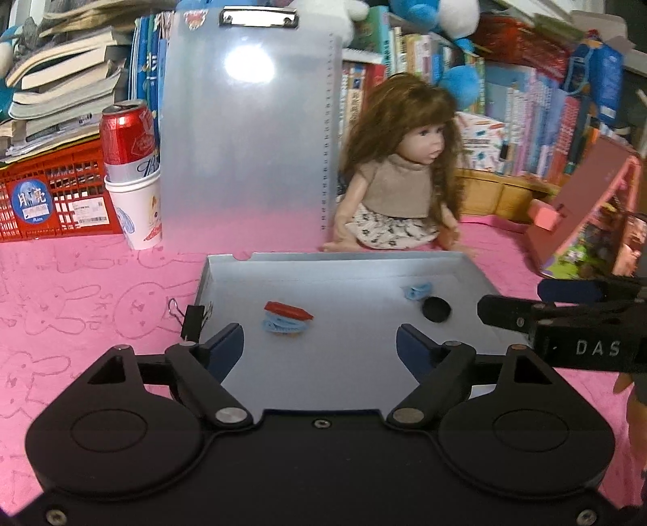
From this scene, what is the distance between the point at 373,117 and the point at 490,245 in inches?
11.32

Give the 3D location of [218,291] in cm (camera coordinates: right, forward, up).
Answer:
(-10.3, 29.1, -3.7)

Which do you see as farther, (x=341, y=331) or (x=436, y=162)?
(x=436, y=162)

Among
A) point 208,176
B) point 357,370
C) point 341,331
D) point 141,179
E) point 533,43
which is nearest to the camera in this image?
point 357,370

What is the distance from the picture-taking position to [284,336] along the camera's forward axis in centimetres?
25.8

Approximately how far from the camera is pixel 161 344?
23.3cm

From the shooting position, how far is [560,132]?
0.478 metres

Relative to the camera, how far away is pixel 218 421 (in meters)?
0.056

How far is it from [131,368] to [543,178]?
77.6 centimetres

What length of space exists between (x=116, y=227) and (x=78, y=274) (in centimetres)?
10.2

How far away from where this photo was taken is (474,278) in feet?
1.063

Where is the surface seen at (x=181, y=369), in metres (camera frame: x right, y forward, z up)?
(-0.040, 0.076, -0.033)

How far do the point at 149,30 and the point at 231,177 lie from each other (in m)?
0.232

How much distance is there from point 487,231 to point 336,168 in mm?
310

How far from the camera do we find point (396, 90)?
308 mm

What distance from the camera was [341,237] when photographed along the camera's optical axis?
365 millimetres

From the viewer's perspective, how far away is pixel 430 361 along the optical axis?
10.1cm

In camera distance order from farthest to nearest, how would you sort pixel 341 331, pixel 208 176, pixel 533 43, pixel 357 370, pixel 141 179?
1. pixel 533 43
2. pixel 208 176
3. pixel 141 179
4. pixel 341 331
5. pixel 357 370

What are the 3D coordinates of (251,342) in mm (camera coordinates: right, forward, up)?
(-60, 246, -75)

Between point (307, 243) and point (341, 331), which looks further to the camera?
point (307, 243)

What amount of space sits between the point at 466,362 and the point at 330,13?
1.561 ft

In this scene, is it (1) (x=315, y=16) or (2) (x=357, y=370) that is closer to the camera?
(2) (x=357, y=370)

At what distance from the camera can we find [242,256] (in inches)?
11.94
